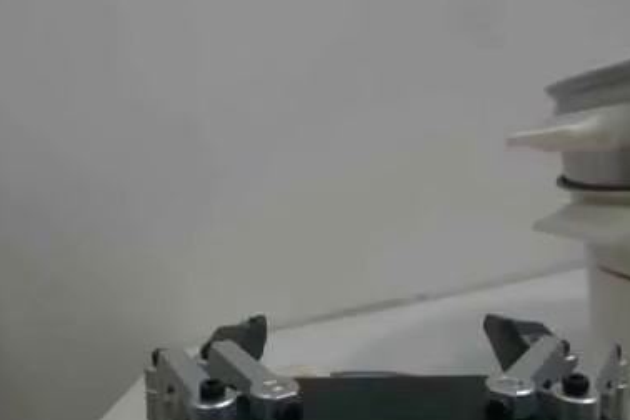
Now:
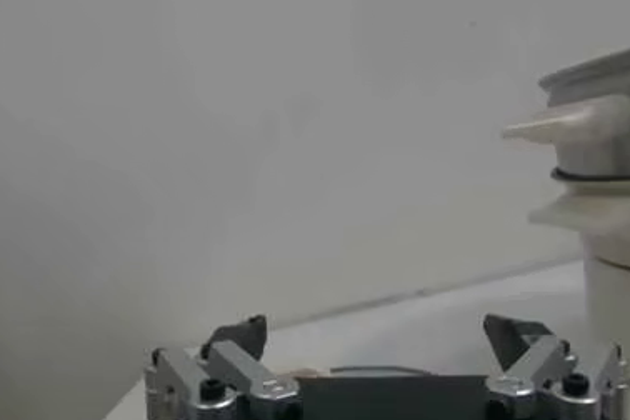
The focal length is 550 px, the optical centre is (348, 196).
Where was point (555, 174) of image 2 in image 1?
[561, 181]
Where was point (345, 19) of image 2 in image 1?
[351, 22]
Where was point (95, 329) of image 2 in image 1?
[95, 328]
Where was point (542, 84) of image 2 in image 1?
[549, 91]
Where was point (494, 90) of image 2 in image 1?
[499, 96]
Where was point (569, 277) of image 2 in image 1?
[571, 286]
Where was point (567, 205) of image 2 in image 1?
[572, 214]
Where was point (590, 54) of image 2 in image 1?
[597, 62]
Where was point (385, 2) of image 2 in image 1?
[392, 6]
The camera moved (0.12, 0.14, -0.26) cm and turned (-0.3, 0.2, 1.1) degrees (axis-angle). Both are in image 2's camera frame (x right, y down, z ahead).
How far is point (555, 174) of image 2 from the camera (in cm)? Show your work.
Match in image 1: (561, 181)
Lens distortion: small
Without the rotation = (561, 181) rotated by (0.3, -0.2, -1.1) degrees = (558, 174)
Shift in x = 558 - 555 = 3 px, too small to triangulate
Depth: about 40.5 cm
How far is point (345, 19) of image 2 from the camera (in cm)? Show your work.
Match in image 1: (351, 22)
Lens distortion: small
Without the rotation = (351, 22) rotated by (0.3, -0.2, -1.1) degrees = (346, 19)
Shift in x = 346 - 345 = 1 px, too small to triangulate
Depth: about 68.2 cm
